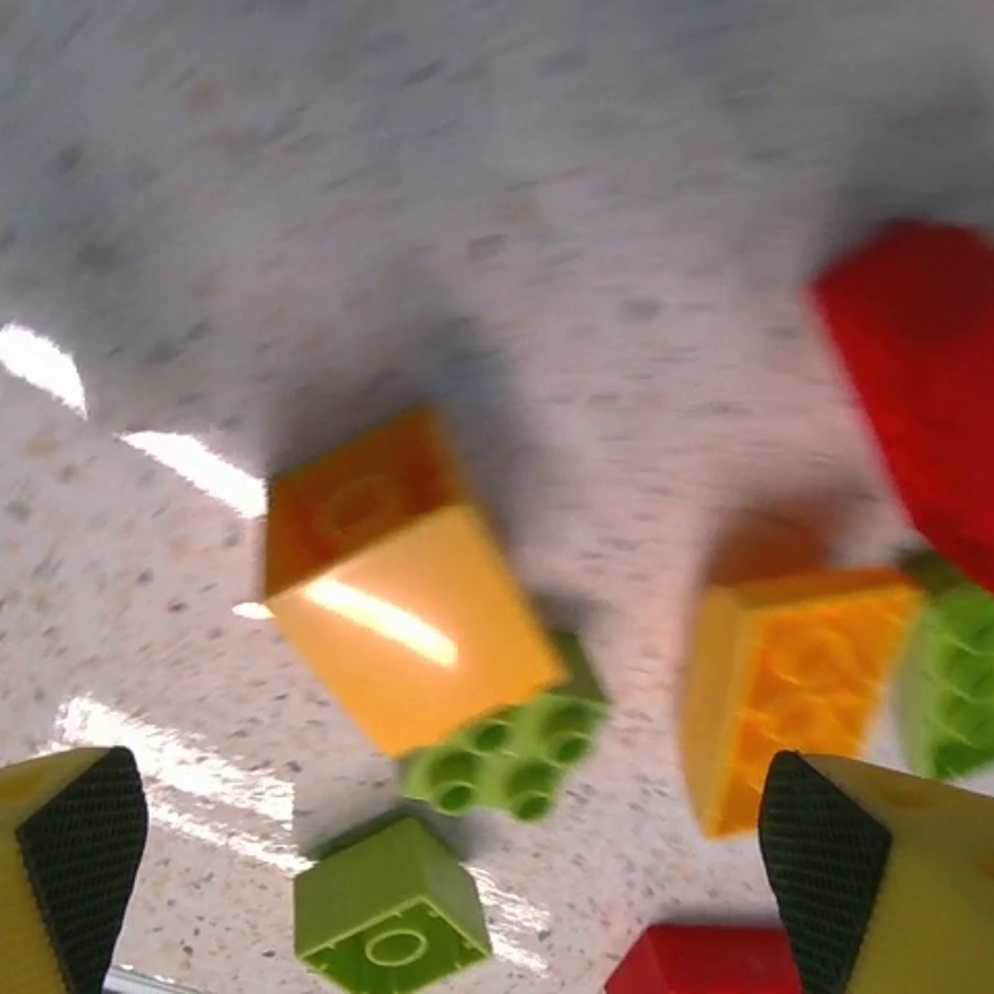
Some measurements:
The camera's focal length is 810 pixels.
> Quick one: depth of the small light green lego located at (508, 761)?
15.2 cm
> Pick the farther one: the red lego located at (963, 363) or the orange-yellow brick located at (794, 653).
the orange-yellow brick
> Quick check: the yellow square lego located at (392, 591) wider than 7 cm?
nope
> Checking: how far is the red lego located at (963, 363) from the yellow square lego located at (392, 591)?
8.3 cm
